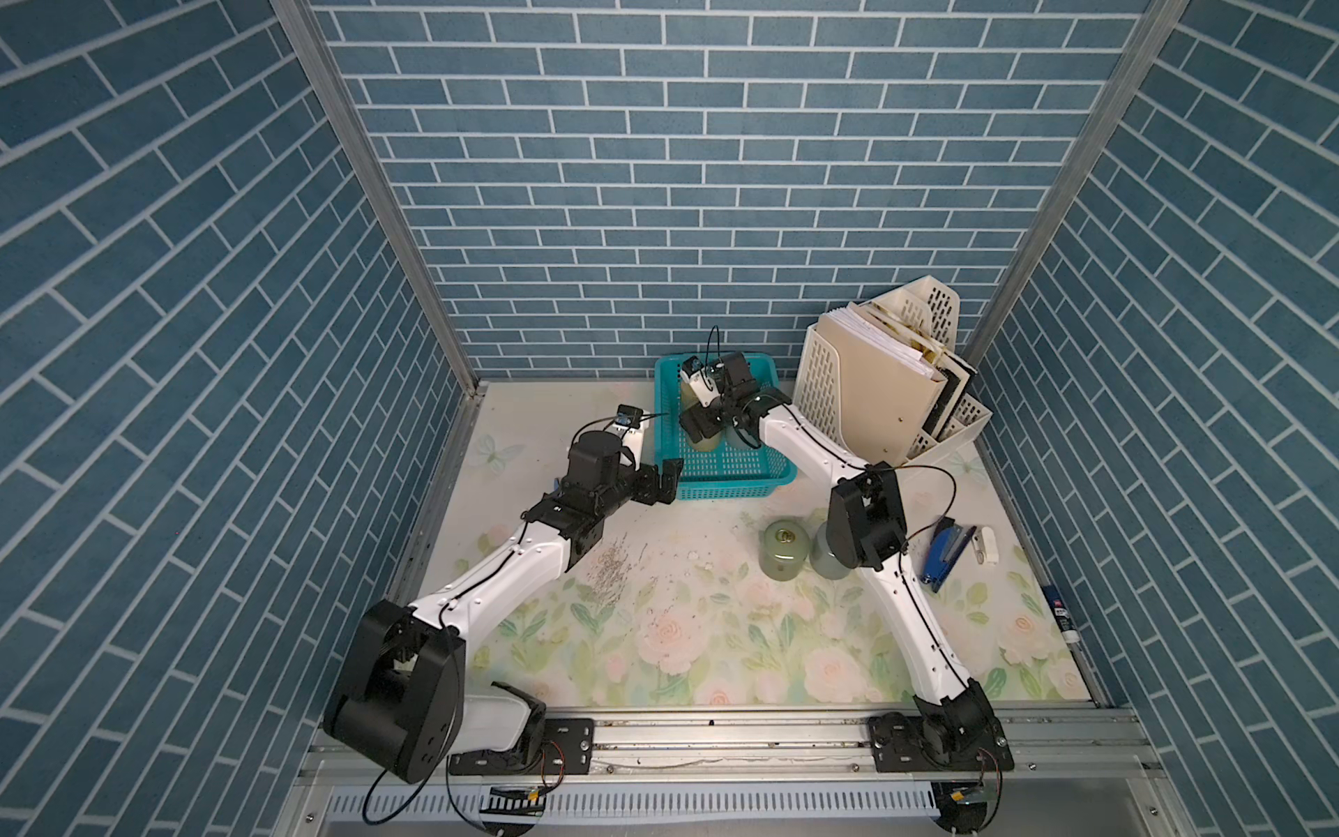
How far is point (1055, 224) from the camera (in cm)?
94.3
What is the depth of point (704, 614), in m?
0.884
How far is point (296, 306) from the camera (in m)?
0.732
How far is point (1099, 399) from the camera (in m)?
0.849
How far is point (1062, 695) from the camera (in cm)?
80.6
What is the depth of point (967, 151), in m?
0.874
